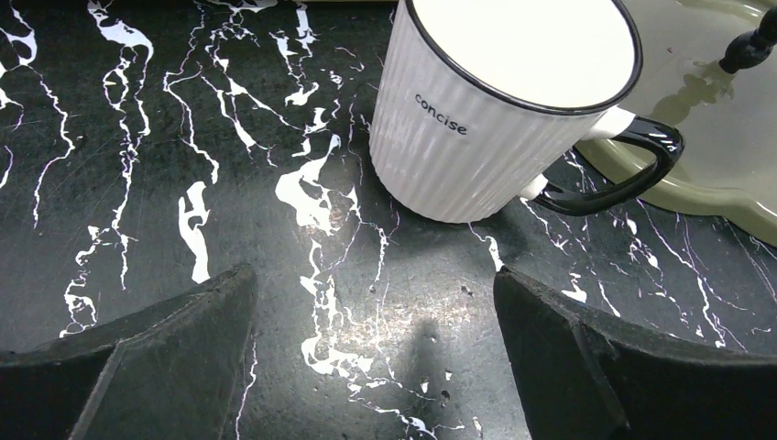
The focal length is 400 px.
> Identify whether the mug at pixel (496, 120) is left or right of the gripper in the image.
For the mug at pixel (496, 120), it's right.
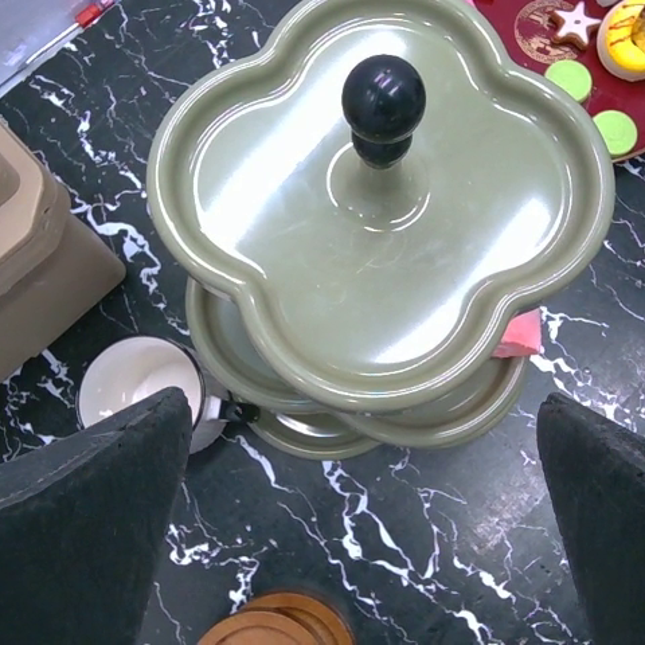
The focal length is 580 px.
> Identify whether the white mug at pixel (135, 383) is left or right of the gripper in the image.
For the white mug at pixel (135, 383), it's left.
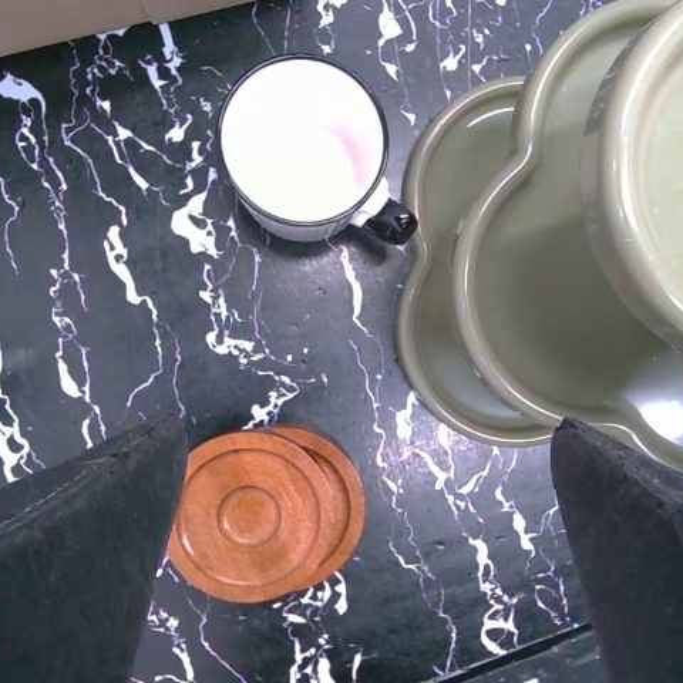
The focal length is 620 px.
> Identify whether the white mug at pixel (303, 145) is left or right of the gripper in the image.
For the white mug at pixel (303, 145), it's left.
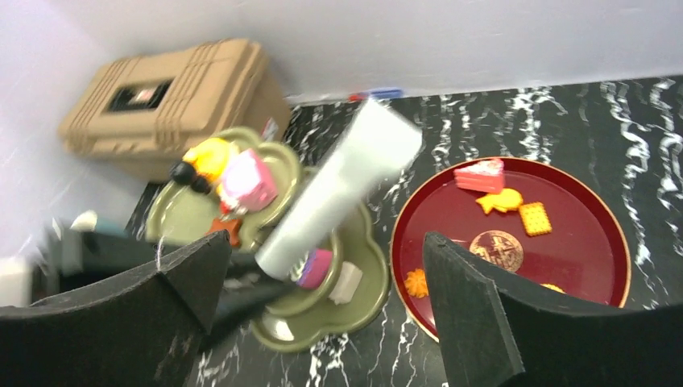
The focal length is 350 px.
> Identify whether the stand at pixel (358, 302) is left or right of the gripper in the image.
For the stand at pixel (358, 302), it's right.
